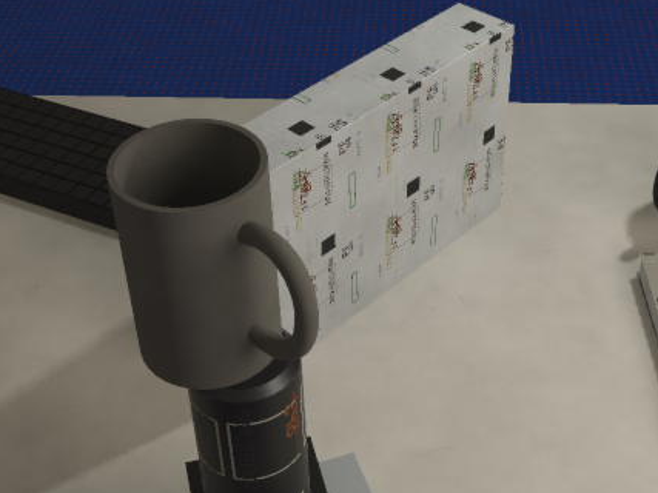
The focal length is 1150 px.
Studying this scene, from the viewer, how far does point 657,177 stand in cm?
90.5

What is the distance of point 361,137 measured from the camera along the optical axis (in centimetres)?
79.5

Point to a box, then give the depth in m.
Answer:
(389,159), 0.832 m

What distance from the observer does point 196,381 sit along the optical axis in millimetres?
501

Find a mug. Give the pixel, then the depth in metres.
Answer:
(205, 254), 0.455 metres

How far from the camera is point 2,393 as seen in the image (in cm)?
84.1

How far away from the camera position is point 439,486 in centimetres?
76.3

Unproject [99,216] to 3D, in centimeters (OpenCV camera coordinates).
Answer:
(-19.6, -2.6, 97.9)

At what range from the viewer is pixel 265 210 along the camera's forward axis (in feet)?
1.537

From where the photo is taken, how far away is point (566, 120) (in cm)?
108.9

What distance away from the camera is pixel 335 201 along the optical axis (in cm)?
80.5
